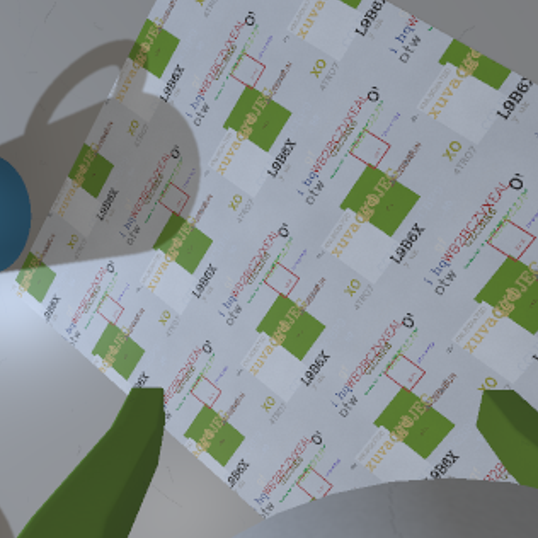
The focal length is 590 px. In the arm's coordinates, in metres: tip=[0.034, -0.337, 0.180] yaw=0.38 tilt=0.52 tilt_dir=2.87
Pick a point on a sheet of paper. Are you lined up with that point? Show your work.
Sheet of paper: pixel (356, 249)
Spot straight below the gripper: (396, 343)
Offset right in the image ≈ -0.018 m
Offset up in the image ≈ 0.038 m
Image right, in the arm's axes = (cos(yaw), sin(yaw)) = (cos(0.38), sin(0.38)) = (0.929, 0.371)
Image up, in the arm's axes = (-sin(yaw), cos(yaw)) = (-0.371, 0.929)
Move = offset right × image right + offset up × image up = -0.018 × (0.929, 0.371) + 0.038 × (-0.371, 0.929) = (-0.031, 0.029) m
Target = tip + move = (0.034, -0.337) + (-0.031, 0.029) = (0.003, -0.308) m
Length of the move = √((-0.031)² + 0.029²) = 0.042 m
Lined up (within 0.02 m)? 0.042 ≥ 0.02, so no
